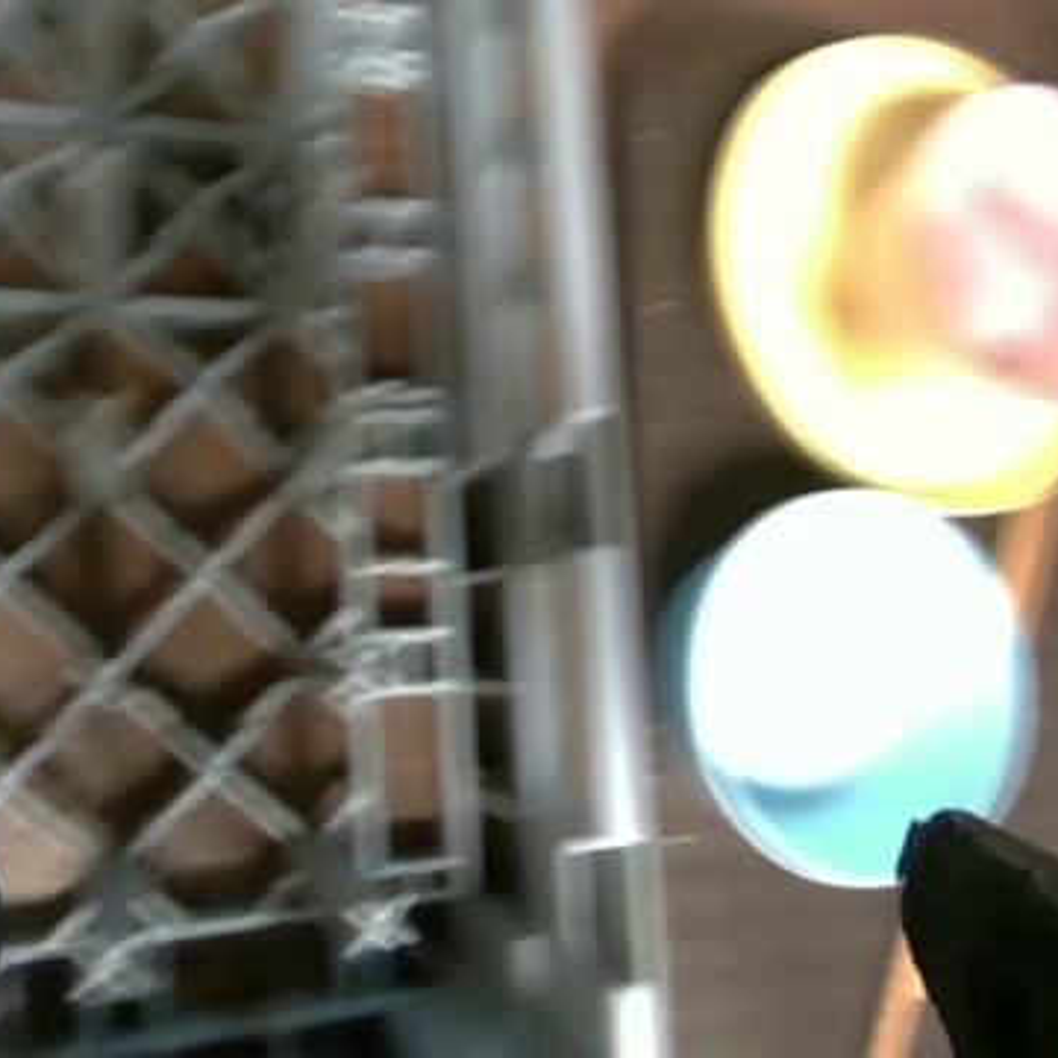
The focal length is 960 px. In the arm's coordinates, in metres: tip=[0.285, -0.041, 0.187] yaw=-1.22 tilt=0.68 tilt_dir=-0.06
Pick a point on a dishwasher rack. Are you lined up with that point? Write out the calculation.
Dishwasher rack: pixel (63, 512)
Spot straight below the gripper: (229, 743)
Gap right in the picture: about -0.049 m
Gap up in the picture: about 0.065 m
Picture right, in the arm's axes = (cos(yaw), sin(yaw)) = (cos(-1.22), sin(-1.22)) = (0.344, -0.939)
Picture up, in the arm's axes = (-sin(yaw), cos(yaw)) = (0.939, 0.344)
Move = gap right * picture right + gap up * picture up = -0.049 * (0.344, -0.939) + 0.065 * (0.939, 0.344) = (0.044, 0.068) m
Goal = tip + move = (0.285, -0.041) + (0.044, 0.068) = (0.329, 0.027) m
Length of the move = sqrt(0.044^2 + 0.068^2) = 0.081 m
Lined up (within 0.02 m)? 0.081 >= 0.02, so no
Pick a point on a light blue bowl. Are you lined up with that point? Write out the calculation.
Light blue bowl: pixel (839, 659)
Spot straight below the gripper: (229, 743)
Gap right in the picture: about 0.199 m
Gap up in the picture: about 0.027 m
Picture right, in the arm's axes = (cos(yaw), sin(yaw)) = (cos(-1.22), sin(-1.22)) = (0.344, -0.939)
Picture up, in the arm's axes = (-sin(yaw), cos(yaw)) = (0.939, 0.344)
Move = gap right * picture right + gap up * picture up = 0.199 * (0.344, -0.939) + 0.027 * (0.939, 0.344) = (0.094, -0.178) m
Goal = tip + move = (0.285, -0.041) + (0.094, -0.178) = (0.379, -0.219) m
Length of the move = sqrt(0.094^2 + (-0.178)^2) = 0.201 m
Lined up (within 0.02 m)? 0.201 >= 0.02, so no
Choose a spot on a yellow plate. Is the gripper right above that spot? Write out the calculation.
Yellow plate: pixel (918, 427)
Spot straight below the gripper: (229, 743)
Gap right in the picture: about 0.252 m
Gap up in the picture: about 0.116 m
Picture right, in the arm's axes = (cos(yaw), sin(yaw)) = (cos(-1.22), sin(-1.22)) = (0.344, -0.939)
Picture up, in the arm's axes = (-sin(yaw), cos(yaw)) = (0.939, 0.344)
Move = gap right * picture right + gap up * picture up = 0.252 * (0.344, -0.939) + 0.116 * (0.939, 0.344) = (0.196, -0.197) m
Goal = tip + move = (0.285, -0.041) + (0.196, -0.197) = (0.481, -0.238) m
Length of the move = sqrt(0.196^2 + (-0.197)^2) = 0.278 m
Lined up (within 0.02 m)? 0.278 >= 0.02, so no
